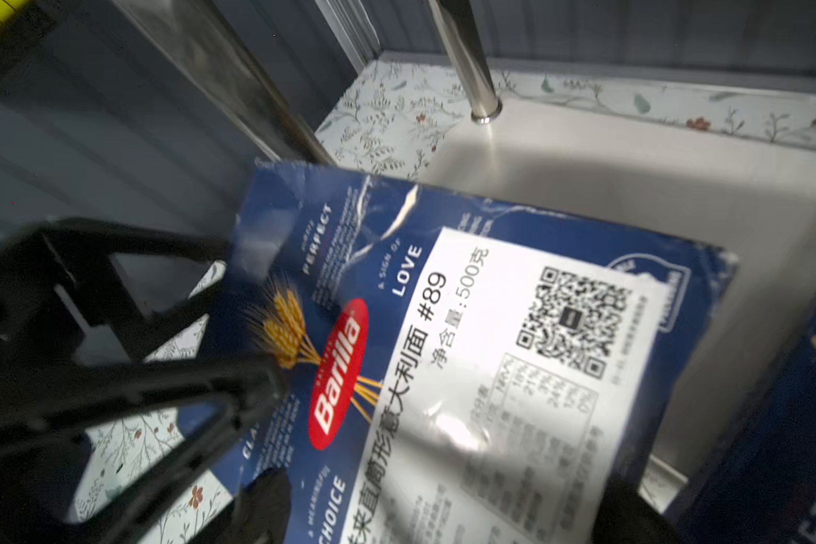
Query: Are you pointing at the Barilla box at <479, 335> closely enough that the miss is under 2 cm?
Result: No.
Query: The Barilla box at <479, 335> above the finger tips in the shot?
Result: Yes.
